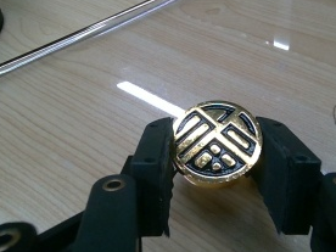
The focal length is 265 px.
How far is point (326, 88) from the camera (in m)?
0.131
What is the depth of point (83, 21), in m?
0.187
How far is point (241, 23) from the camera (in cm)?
16.3
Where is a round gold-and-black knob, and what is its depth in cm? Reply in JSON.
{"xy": [217, 142], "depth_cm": 9.1}
